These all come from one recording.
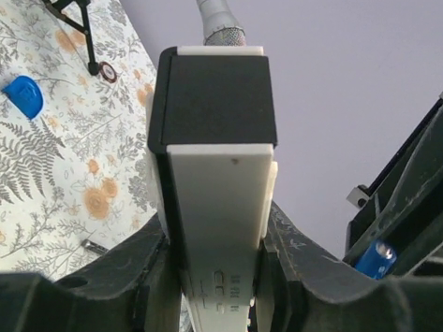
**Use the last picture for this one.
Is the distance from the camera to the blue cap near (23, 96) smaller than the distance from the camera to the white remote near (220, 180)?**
no

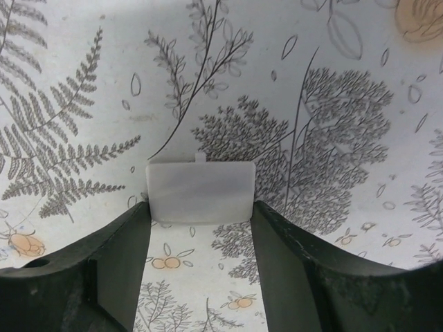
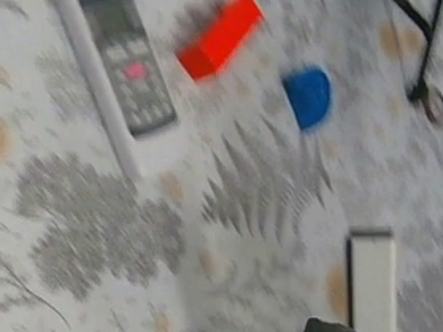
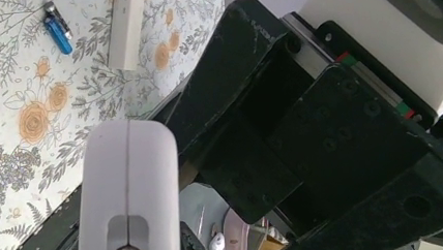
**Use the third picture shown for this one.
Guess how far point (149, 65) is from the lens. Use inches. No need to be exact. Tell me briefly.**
18 in, roughly.

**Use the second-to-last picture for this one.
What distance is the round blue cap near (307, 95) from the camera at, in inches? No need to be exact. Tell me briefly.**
Close to 23 in.

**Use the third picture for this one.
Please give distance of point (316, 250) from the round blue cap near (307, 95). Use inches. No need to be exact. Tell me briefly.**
Just about 5 in.

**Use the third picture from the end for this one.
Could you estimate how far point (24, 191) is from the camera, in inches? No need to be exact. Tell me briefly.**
It's 5 in away.

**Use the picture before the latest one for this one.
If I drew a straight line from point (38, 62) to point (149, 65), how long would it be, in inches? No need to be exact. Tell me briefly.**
Estimated: 3 in.

